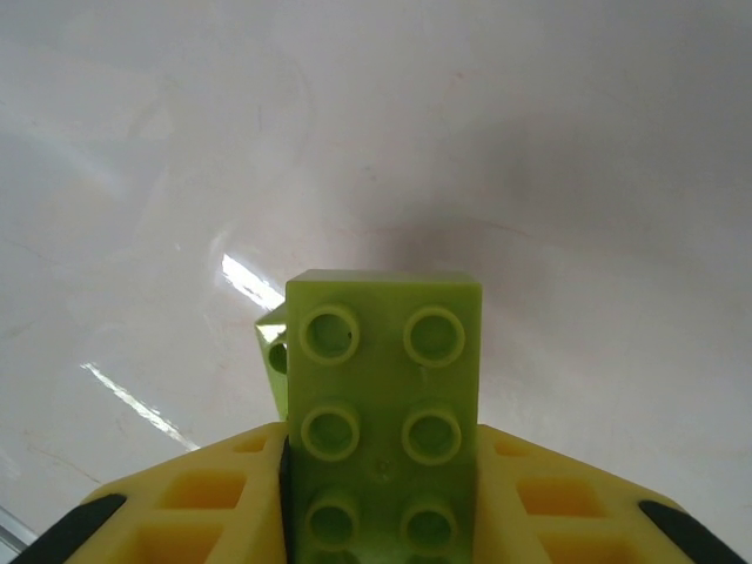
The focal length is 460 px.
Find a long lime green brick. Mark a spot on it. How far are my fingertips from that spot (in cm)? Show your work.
Where the fingertips would meet: at (380, 447), depth ≈ 9.4 cm
Long lime green brick: at (384, 343), depth ≈ 7.5 cm
Ahead = object depth − fingertip depth = 7.5 − 9.4 = -1.9 cm
Right of the fingertips ≈ 0.0 cm
Down from the fingertips ≈ -2.4 cm
Straight-line distance = √(ahead² + right² + down²) = √((-1.9)² + 0.0² + (-2.4)²) = 3.1 cm
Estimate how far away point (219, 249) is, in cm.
16.7
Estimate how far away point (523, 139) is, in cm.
13.6
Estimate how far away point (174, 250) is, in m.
0.171
